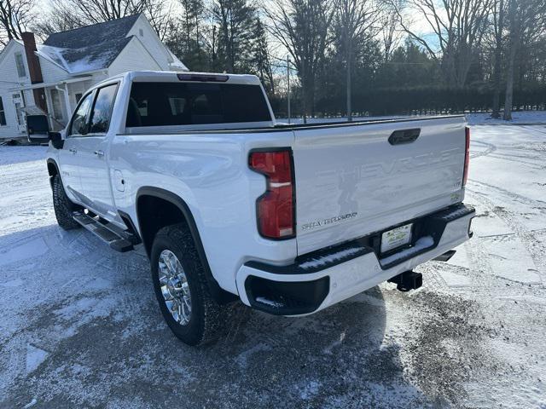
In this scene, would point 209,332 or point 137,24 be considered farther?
point 137,24

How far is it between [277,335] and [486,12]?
42243 mm

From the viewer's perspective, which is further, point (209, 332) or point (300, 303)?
point (209, 332)

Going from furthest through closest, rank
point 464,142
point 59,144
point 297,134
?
point 59,144, point 464,142, point 297,134

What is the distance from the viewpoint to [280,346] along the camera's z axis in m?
3.01

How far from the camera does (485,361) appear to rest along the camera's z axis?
2.70m

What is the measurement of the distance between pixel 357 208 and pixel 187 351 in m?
1.68

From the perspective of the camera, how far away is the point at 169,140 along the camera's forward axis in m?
2.73

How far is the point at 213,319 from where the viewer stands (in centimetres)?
277

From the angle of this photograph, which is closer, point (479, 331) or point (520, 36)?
point (479, 331)

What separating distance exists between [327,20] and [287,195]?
4094cm

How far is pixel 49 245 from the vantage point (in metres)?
5.55

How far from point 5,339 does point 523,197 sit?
727cm

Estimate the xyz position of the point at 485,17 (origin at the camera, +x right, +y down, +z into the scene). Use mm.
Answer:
(19268, -17020, 36344)

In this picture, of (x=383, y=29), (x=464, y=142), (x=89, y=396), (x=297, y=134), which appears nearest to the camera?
(x=297, y=134)

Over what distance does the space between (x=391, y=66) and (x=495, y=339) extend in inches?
1762

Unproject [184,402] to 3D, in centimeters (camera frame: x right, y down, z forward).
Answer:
(-55, 123, 249)

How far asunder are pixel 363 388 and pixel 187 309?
4.44 ft

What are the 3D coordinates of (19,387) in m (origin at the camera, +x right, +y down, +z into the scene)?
(-1.71, 1.23, 2.70)

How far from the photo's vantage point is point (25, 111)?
22.5 m

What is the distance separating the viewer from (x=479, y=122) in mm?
25812

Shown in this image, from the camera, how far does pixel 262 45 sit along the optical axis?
146 feet

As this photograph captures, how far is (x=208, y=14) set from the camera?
4184 centimetres
